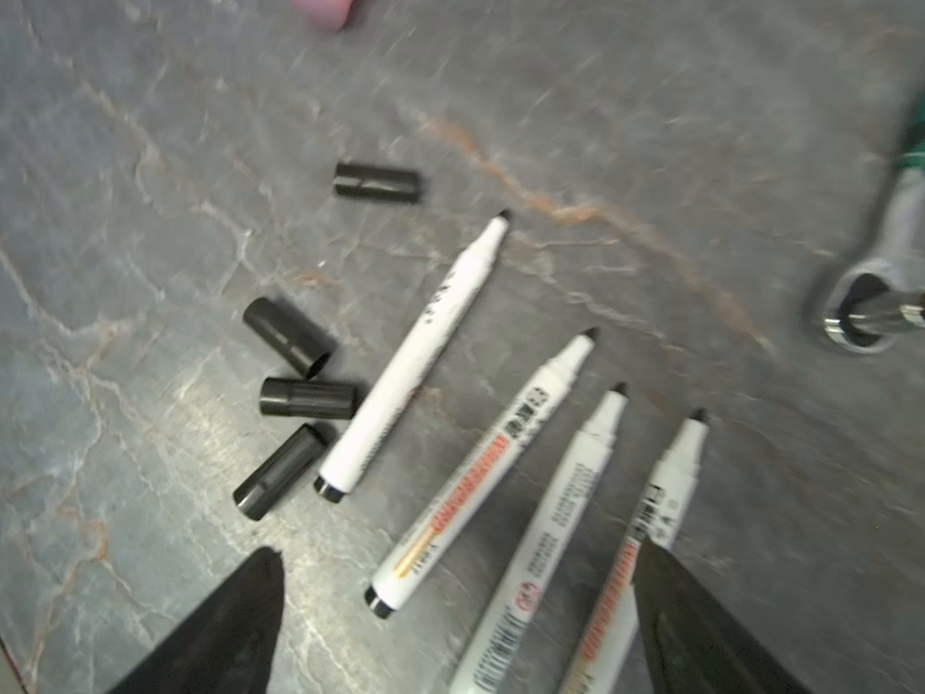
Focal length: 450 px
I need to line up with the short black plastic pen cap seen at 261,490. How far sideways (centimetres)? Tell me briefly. Close to 7.0 cm to the left.
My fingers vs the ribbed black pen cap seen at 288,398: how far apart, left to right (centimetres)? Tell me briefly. Looks like 6.3 cm to the left.
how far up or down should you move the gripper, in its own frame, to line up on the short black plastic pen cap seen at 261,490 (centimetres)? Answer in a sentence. It's 3.5 cm down in the gripper's frame.
